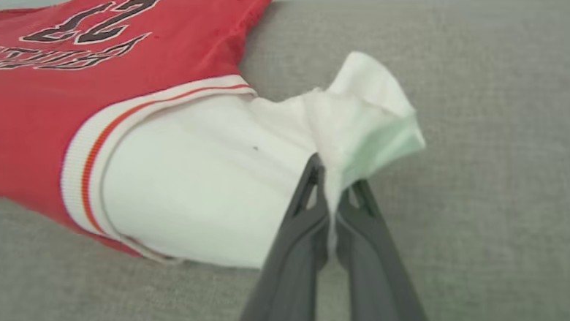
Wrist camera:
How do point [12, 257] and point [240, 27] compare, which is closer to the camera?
Point [12, 257].
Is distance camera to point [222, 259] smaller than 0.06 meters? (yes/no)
No.
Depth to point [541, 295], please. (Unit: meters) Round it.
0.12 meters.
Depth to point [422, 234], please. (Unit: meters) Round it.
0.14 meters.
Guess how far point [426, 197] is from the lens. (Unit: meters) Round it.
0.15 meters.
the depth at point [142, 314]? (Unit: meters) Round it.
0.15 meters.
